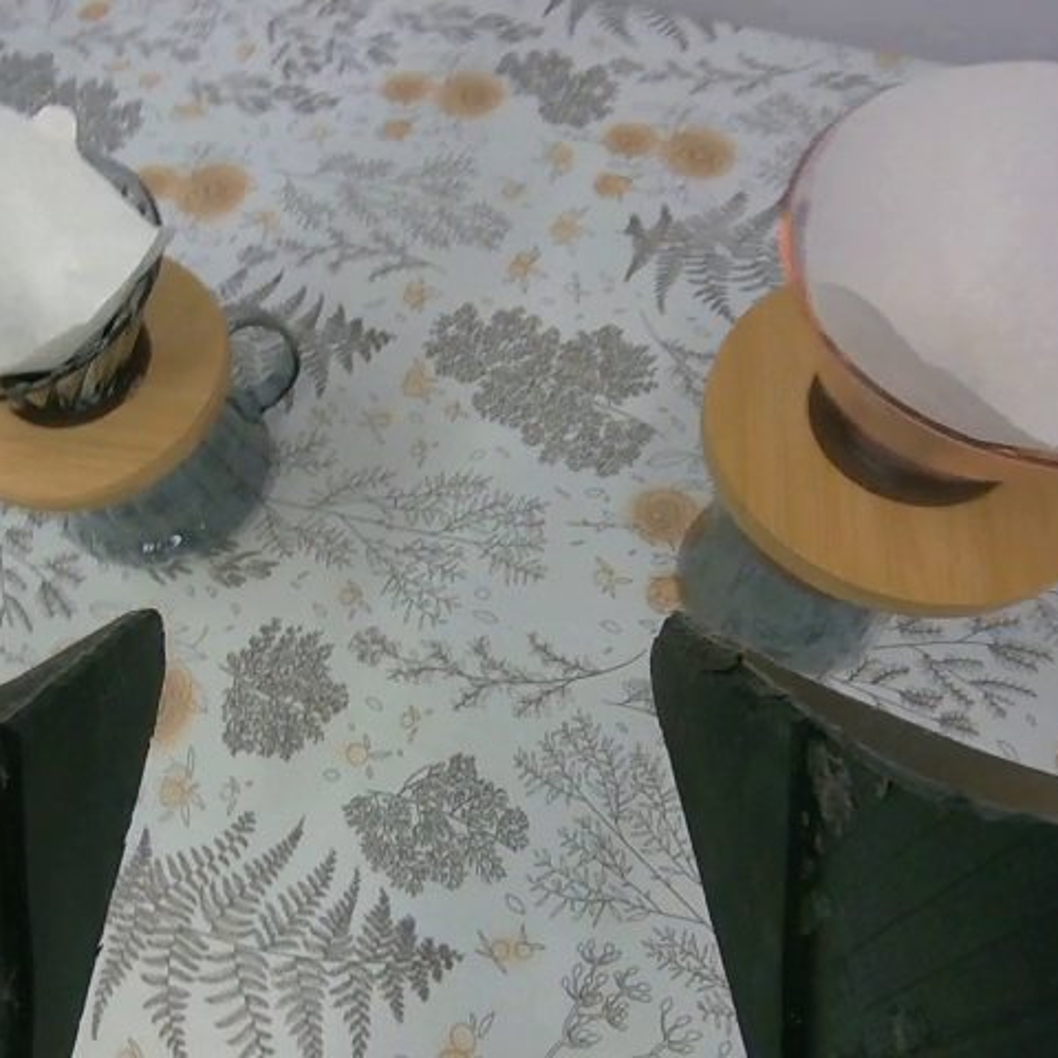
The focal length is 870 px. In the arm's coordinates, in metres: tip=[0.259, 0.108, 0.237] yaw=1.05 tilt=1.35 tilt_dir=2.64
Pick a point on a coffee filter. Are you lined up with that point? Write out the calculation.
Coffee filter: at (962, 203)
Spot straight below the gripper: (452, 821)
Gap right in the image ≈ 0.129 m
Gap up in the image ≈ 0.103 m
Image right, in the arm's axes = (cos(yaw), sin(yaw)) = (cos(1.05), sin(1.05)) = (0.498, 0.867)
Image up, in the arm's axes = (-sin(yaw), cos(yaw)) = (-0.867, 0.498)
Move = gap right × image right + gap up × image up = 0.129 × (0.498, 0.867) + 0.103 × (-0.867, 0.498) = (-0.025, 0.163) m
Target = tip + move = (0.259, 0.108) + (-0.025, 0.163) = (0.234, 0.271) m
Length of the move = √((-0.025)² + 0.163²) = 0.165 m
Lined up (within 0.02 m)? 0.165 ≥ 0.02, so no
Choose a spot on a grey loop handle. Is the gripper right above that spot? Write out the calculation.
Grey loop handle: at (276, 386)
Spot straight below the gripper: (452, 821)
Gap right in the image ≈ -0.086 m
Gap up in the image ≈ 0.222 m
Image right, in the arm's axes = (cos(yaw), sin(yaw)) = (cos(1.05), sin(1.05)) = (0.498, 0.867)
Image up, in the arm's axes = (-sin(yaw), cos(yaw)) = (-0.867, 0.498)
Move = gap right × image right + gap up × image up = -0.086 × (0.498, 0.867) + 0.222 × (-0.867, 0.498) = (-0.235, 0.036) m
Target = tip + move = (0.259, 0.108) + (-0.235, 0.036) = (0.024, 0.144) m
Length of the move = √((-0.235)² + 0.036²) = 0.238 m
Lined up (within 0.02 m)? 0.238 ≥ 0.02, so no
